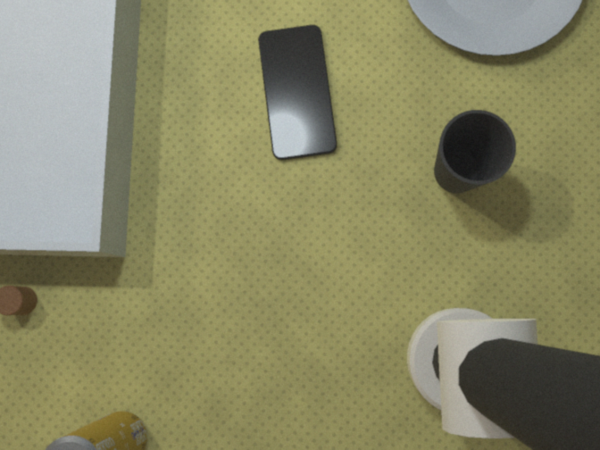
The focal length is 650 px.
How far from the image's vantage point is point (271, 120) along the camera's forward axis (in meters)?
0.69

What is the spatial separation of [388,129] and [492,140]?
0.393ft

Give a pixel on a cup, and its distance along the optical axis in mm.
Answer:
(473,151), 664 mm

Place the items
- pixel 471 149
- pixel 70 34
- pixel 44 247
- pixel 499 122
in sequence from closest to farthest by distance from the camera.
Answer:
pixel 499 122 < pixel 44 247 < pixel 471 149 < pixel 70 34

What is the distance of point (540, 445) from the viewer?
31.2 cm

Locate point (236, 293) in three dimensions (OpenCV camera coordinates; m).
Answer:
(-0.066, 0.071, 0.680)

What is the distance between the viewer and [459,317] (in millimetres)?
628

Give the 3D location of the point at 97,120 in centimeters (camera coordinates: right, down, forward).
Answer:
(-21.8, -11.3, 71.0)

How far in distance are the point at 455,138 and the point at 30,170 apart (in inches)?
17.72

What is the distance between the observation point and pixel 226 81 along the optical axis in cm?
70.9

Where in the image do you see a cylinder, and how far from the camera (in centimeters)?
[14,300], 65.9 centimeters

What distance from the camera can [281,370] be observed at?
668 millimetres

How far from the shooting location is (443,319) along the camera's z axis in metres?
0.63

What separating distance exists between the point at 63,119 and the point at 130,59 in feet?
0.33

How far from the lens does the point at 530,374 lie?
335 mm

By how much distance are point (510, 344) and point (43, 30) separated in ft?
1.96

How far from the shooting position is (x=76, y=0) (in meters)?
0.73

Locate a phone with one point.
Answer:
(297, 92)

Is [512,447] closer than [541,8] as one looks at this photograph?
Yes
